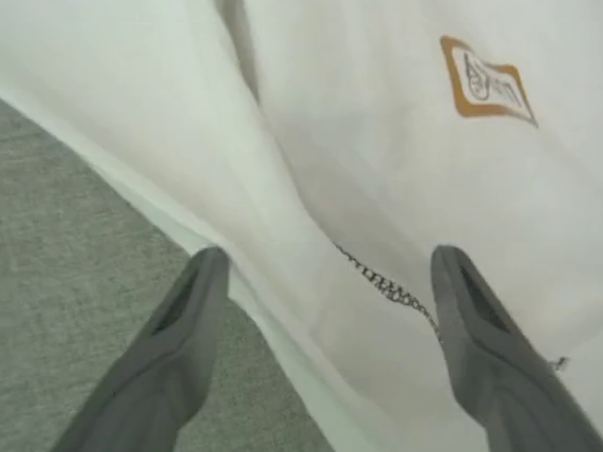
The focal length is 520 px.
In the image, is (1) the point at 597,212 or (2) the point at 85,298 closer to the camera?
(2) the point at 85,298

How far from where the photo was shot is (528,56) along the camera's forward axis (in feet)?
0.500

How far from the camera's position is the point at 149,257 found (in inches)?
5.19

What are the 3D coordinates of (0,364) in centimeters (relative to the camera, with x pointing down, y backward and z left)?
(3.1, -12.2, 6.8)

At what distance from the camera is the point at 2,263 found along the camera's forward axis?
12.6 cm

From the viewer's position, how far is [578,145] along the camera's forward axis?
153 mm

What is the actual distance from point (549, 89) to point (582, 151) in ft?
0.073

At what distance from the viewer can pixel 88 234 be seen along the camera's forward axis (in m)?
0.130

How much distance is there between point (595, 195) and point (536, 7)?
0.202ft

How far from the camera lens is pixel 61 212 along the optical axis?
130mm

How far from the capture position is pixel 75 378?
0.124m

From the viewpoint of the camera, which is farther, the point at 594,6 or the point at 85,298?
the point at 594,6

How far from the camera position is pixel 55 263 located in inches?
5.03

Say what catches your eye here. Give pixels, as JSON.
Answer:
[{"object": "zigzag seam stitching", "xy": [385, 288]}]

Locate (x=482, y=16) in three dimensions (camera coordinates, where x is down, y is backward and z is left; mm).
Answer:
(-64, -151, -55)

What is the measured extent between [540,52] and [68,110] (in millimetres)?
135

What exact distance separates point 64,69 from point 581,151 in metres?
0.148
